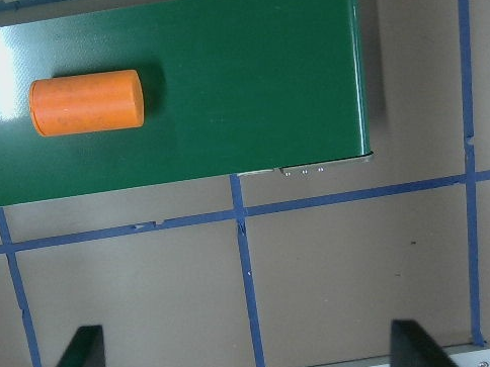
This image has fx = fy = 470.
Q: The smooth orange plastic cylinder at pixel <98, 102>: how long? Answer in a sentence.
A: Lengthwise, the smooth orange plastic cylinder at pixel <98, 102> comes in at around 86 mm.
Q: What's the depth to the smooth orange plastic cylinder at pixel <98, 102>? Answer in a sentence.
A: The depth at the smooth orange plastic cylinder at pixel <98, 102> is 361 mm.
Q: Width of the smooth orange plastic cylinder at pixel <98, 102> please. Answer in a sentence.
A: The breadth of the smooth orange plastic cylinder at pixel <98, 102> is about 44 mm.
